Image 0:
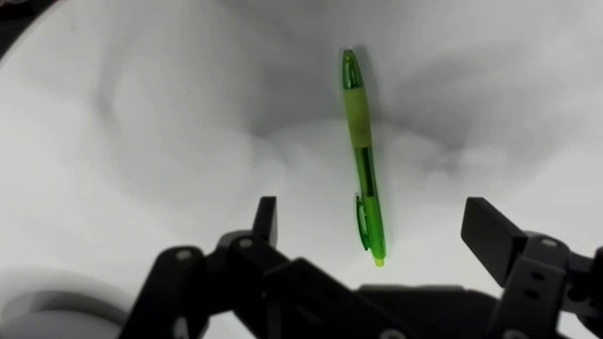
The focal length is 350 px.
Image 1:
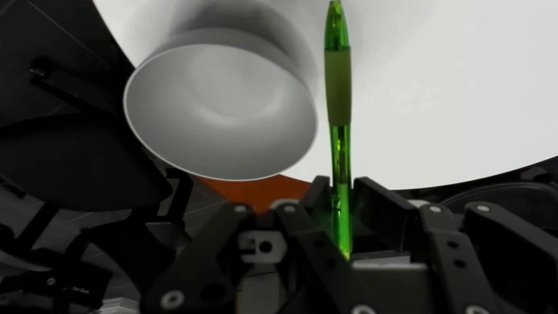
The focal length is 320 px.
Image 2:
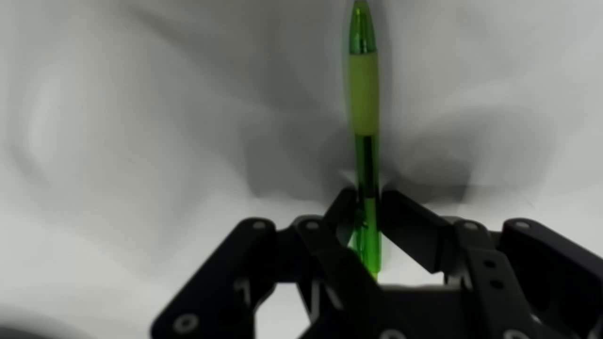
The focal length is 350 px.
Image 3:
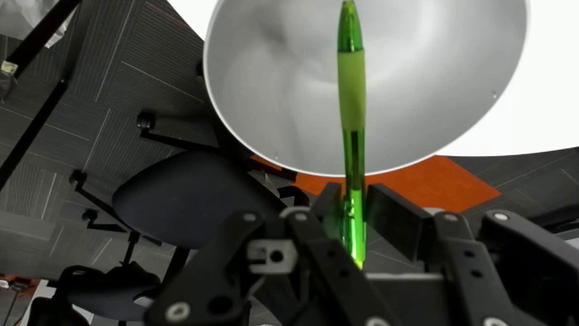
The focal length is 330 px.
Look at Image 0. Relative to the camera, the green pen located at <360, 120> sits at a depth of 18 cm.
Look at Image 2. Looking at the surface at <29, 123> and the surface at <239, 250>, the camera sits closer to the surface at <239, 250>.
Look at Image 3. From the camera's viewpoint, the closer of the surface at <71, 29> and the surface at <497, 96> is the surface at <497, 96>.
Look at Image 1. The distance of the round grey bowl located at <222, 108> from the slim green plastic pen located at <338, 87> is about 24 cm.
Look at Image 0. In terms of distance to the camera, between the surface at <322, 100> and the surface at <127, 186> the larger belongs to the surface at <127, 186>.
